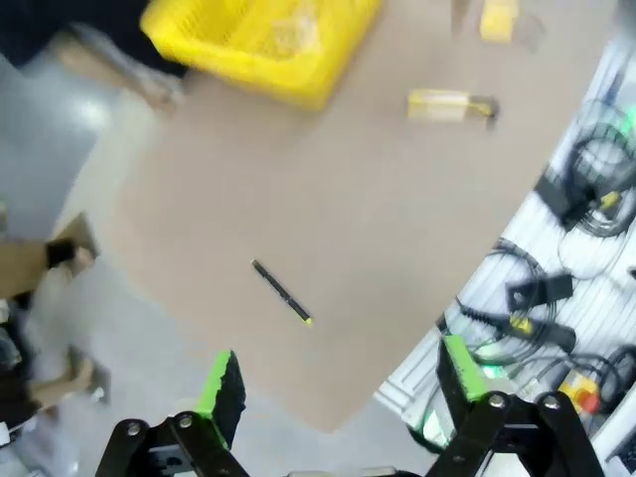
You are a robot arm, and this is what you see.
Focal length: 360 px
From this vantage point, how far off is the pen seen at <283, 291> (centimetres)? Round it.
56
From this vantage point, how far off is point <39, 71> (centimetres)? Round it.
188
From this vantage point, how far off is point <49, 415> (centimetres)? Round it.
193
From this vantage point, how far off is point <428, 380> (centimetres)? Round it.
66
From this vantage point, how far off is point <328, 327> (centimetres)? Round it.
55
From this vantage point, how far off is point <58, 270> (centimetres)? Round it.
177
